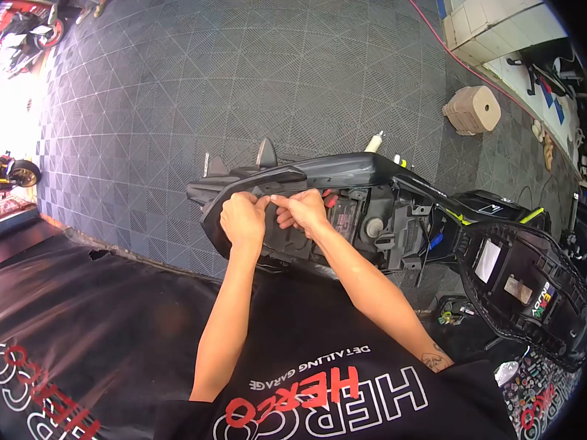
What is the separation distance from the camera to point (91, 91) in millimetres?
1113

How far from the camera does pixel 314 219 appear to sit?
0.407 m

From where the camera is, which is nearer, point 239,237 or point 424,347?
point 424,347

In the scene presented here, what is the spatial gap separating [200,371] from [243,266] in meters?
0.184

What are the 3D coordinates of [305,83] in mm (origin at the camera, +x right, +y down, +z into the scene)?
(84, -801, 1152)

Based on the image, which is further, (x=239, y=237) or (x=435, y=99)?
(x=435, y=99)

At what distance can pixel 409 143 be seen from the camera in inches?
47.58

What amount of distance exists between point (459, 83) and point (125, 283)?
2.693m

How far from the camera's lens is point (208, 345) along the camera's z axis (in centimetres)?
27.6

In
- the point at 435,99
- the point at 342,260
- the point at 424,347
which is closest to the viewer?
the point at 424,347

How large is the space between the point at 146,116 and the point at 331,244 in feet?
5.183

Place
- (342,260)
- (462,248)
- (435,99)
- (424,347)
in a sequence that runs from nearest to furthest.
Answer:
(424,347) → (342,260) → (462,248) → (435,99)

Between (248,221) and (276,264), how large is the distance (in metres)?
0.178

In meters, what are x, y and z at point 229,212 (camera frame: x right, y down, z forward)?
(-0.113, -0.014, 0.393)

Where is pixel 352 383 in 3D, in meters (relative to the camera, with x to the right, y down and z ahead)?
(0.068, 0.176, 0.192)

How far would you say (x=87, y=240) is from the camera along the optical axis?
4.885 feet

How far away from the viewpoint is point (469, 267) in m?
0.550

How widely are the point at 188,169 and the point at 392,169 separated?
4.099ft

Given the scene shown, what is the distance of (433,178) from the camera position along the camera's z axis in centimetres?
125.4

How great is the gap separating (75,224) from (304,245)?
2421 millimetres

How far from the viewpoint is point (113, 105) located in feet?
3.875

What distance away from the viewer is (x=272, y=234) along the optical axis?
0.508 metres
